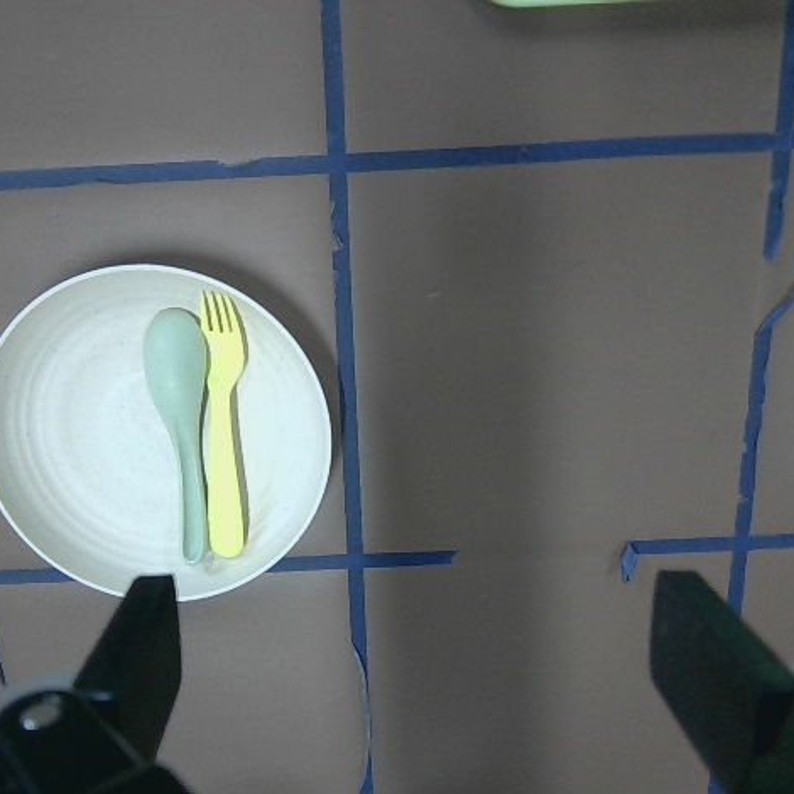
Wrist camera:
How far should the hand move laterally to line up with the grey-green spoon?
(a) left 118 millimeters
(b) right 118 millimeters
a
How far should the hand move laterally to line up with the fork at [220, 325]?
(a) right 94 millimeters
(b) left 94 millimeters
b
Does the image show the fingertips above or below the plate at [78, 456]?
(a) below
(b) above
a
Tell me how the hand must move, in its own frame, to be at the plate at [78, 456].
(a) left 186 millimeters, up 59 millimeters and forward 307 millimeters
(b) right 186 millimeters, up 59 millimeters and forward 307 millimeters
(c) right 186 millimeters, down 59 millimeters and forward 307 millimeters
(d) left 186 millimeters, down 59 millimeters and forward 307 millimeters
d
